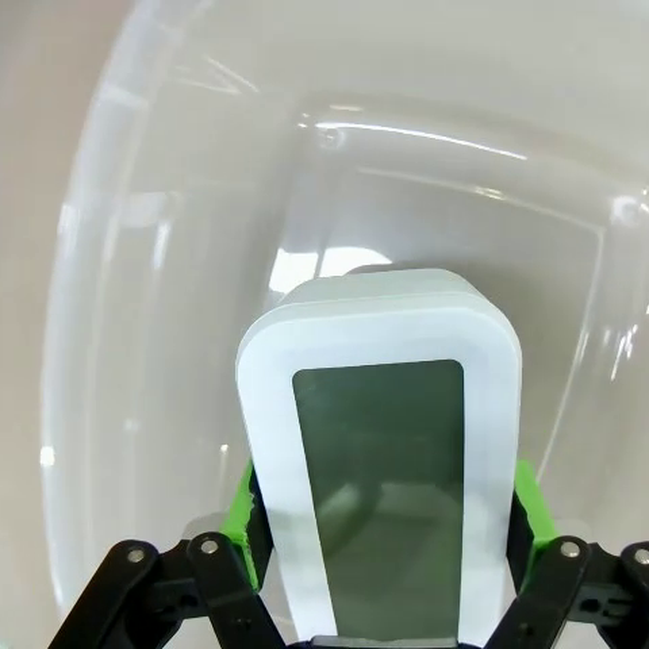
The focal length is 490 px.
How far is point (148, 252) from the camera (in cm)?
18.3
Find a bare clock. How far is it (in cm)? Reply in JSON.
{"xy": [381, 454], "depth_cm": 11.0}
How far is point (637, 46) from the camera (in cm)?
13.0
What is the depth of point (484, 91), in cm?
14.6
